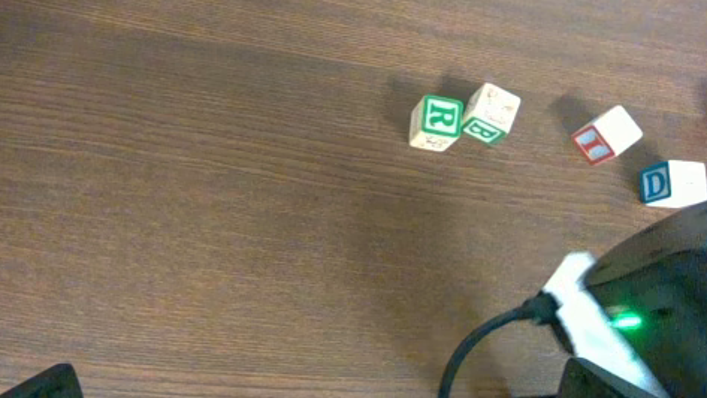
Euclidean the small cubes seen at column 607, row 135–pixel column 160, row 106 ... 0.342 metres
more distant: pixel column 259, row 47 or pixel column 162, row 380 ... pixel column 259, row 47
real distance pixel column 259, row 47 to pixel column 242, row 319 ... 0.211 metres
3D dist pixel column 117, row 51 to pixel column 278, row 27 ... 0.126 metres
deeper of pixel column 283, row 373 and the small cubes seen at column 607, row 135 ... the small cubes seen at column 607, row 135
